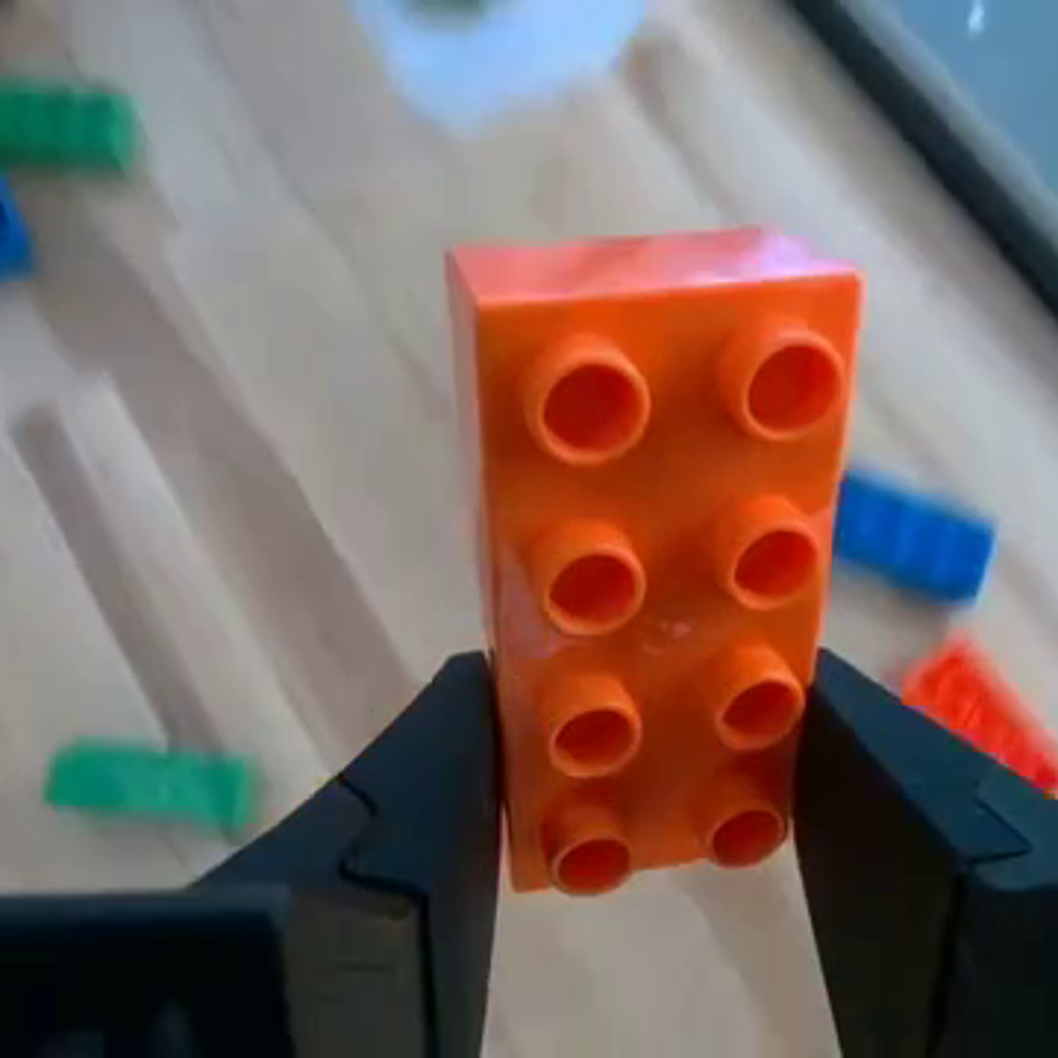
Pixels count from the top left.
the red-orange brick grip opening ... 30 mm
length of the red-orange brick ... 62 mm
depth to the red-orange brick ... 83 mm
